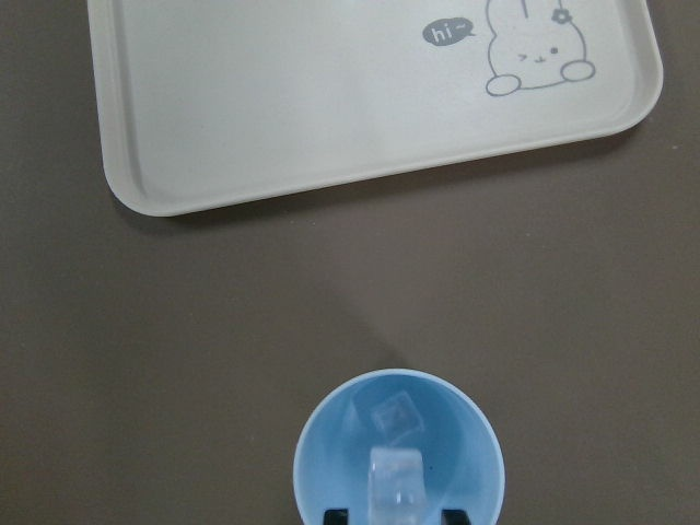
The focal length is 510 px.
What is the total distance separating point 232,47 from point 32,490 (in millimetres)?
274

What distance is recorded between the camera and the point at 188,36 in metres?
0.300

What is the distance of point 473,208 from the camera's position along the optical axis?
27.6 cm

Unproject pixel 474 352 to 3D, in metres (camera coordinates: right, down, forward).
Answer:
(0.065, 0.049, 0.267)

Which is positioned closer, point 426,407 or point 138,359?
point 426,407

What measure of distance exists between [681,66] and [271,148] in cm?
23.0

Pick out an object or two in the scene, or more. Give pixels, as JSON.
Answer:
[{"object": "cup", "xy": [329, 439]}, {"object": "clear ice cube", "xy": [394, 483]}]

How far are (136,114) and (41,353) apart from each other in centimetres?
14.8

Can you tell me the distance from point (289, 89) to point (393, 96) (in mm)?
60

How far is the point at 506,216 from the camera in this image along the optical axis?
27.4cm

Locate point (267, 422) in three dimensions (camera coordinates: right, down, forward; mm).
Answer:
(-45, 87, 272)

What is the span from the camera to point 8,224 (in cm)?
29.6

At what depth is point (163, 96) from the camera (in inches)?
11.68

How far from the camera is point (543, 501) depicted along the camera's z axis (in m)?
0.256

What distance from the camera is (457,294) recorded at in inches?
10.68

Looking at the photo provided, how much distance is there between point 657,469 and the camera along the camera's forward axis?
253mm

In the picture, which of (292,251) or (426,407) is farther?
(292,251)

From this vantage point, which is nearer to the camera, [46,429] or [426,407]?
[426,407]
